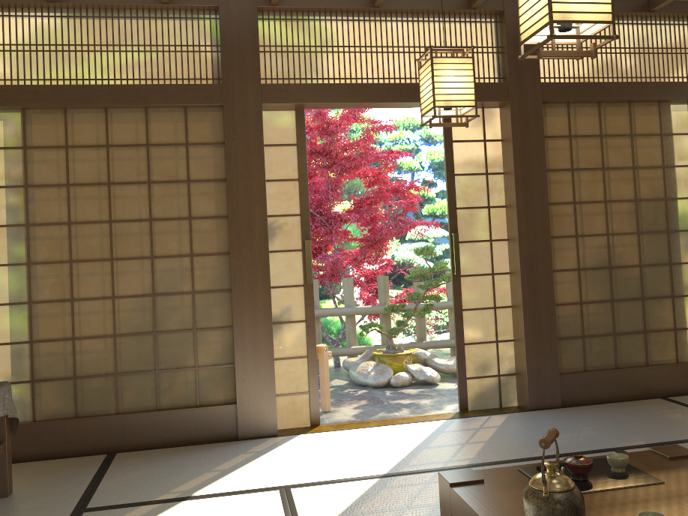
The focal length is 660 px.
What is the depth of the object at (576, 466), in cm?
234.5
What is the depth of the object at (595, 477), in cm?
238.0
